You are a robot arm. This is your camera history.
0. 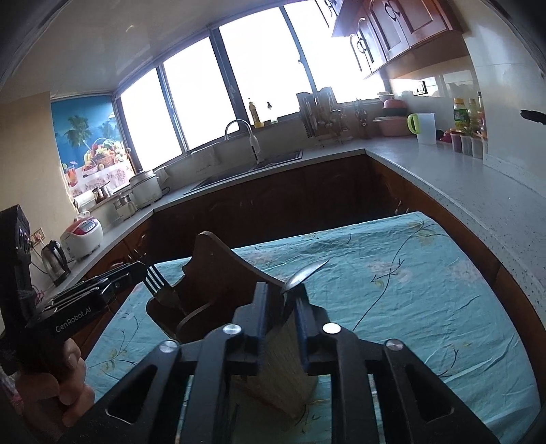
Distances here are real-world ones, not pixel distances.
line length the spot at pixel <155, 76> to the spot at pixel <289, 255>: 2.32 m
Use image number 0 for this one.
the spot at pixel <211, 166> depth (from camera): 1.65 m
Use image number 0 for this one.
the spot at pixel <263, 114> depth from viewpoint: 1.47 m
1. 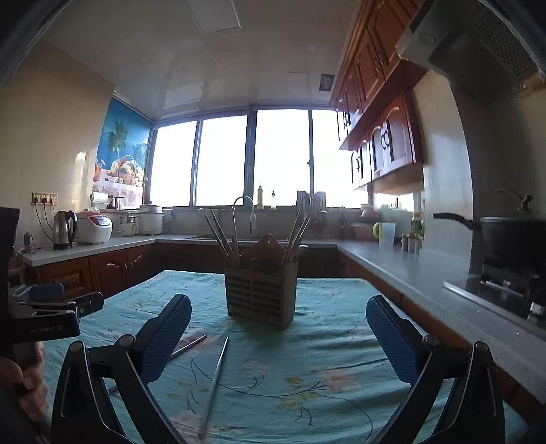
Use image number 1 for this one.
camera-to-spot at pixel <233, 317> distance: 0.44 m
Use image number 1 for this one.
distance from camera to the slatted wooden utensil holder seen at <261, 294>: 0.41 m
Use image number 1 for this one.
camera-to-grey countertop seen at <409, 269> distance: 0.63 m
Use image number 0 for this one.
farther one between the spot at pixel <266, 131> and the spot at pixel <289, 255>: the spot at pixel <266, 131>
